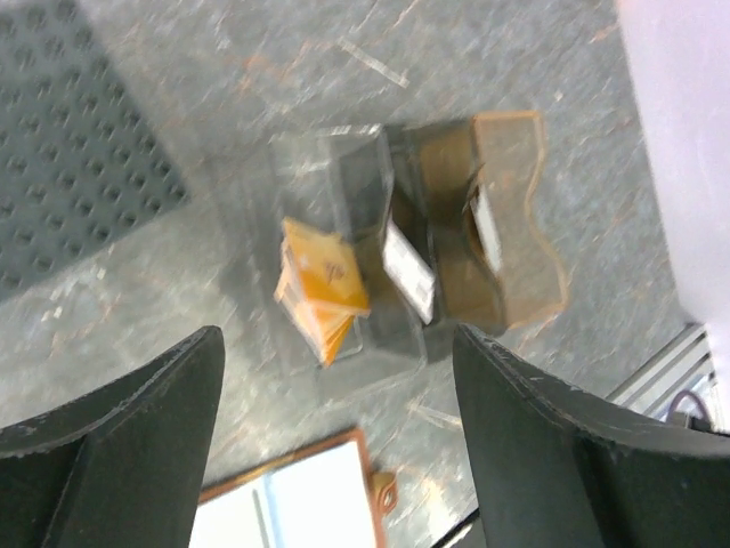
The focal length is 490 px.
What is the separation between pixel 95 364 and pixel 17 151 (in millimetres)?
123

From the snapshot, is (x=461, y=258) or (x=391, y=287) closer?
(x=391, y=287)

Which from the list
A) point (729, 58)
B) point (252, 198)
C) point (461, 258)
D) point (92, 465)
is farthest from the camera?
point (729, 58)

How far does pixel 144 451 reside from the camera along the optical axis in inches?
3.36

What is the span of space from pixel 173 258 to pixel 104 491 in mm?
250

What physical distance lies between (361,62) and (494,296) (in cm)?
20.9

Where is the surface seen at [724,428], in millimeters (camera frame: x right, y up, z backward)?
(499, -215, -700)

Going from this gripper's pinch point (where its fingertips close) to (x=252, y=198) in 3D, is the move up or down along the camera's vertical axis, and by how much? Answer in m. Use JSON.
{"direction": "up", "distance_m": 0.071}

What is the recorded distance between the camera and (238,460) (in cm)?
32.4

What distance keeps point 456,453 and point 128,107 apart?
14.36 inches

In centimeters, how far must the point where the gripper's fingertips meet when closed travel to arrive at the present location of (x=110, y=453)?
8.2

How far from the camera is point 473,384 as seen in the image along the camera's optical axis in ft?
0.411

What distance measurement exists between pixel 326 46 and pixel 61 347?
0.274 meters

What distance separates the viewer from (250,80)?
13.15 inches

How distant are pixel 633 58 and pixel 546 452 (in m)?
0.679

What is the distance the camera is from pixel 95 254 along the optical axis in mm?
279

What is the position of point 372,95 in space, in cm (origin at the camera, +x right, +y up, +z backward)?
(0.5, 14.1, -39.0)

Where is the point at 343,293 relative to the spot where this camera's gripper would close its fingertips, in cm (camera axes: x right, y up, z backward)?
(-0.6, 0.6, -17.6)

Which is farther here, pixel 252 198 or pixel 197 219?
pixel 252 198

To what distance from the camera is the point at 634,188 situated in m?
0.597

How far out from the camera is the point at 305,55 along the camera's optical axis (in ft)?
1.173

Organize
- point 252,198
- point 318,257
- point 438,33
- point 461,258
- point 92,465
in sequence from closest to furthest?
point 92,465 < point 318,257 < point 252,198 < point 461,258 < point 438,33

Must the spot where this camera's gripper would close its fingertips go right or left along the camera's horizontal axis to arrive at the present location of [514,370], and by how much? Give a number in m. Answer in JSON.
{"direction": "right", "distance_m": 0.041}

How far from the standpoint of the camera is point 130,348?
11.37 inches

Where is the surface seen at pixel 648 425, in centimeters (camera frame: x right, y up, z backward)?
(4.4, -2.4, -7.9)

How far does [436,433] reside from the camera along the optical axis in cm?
41.8

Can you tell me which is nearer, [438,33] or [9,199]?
[9,199]
